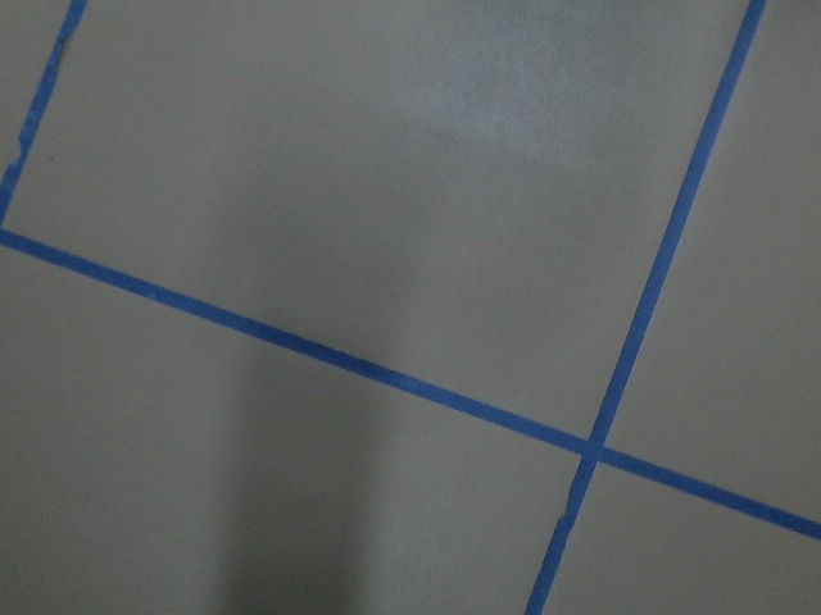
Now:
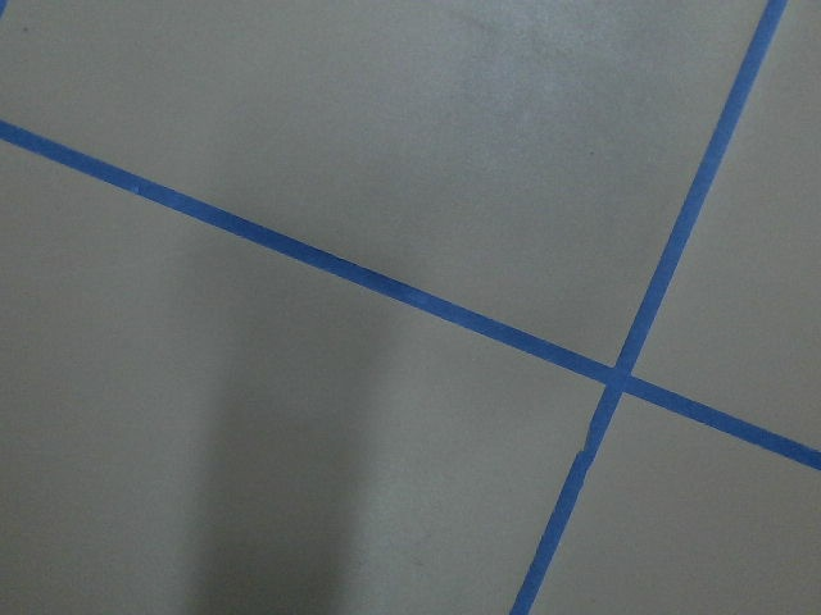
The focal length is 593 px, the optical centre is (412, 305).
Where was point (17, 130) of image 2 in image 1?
[46, 247]
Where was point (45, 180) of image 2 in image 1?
[72, 291]
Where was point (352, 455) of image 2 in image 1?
[355, 529]
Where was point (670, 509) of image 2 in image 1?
[645, 567]
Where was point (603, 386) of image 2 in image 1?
[580, 456]
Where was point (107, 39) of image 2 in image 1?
[124, 164]
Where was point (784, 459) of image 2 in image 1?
[746, 517]
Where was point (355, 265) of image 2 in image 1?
[352, 357]
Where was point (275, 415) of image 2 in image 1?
[284, 495]
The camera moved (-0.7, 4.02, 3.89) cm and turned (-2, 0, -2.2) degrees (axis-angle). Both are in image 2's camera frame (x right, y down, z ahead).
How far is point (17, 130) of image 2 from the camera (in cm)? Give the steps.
Same point in image 1: (46, 247)
Lens distortion: small
With the camera's turn undone = (46, 247) rotated by (2, 0, 2.2) degrees = (47, 212)
Disparity in y = 212 - 130 = 82 px
Pixels from centre = 212 - 305 = -93 px
Depth = (focal length · move down - pixels from centre · move ahead) / disparity = (593 · 4.02 - (-93) · 3.89) / 82 = (2383.86 - (-361.77)) / 82 = 2745.63 / 82 = 33.5 cm
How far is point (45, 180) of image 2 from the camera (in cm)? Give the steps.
Same point in image 1: (72, 291)
Lens distortion: small
With the camera's turn undone = (72, 291) rotated by (2, 0, 2.2) degrees = (73, 257)
Disparity in y = 257 - 180 = 77 px
Pixels from centre = 257 - 305 = -48 px
Depth = (focal length · move down - pixels from centre · move ahead) / disparity = (593 · 4.02 - (-48) · 3.89) / 77 = (2383.86 - (-186.72)) / 77 = 2570.58 / 77 = 33.4 cm
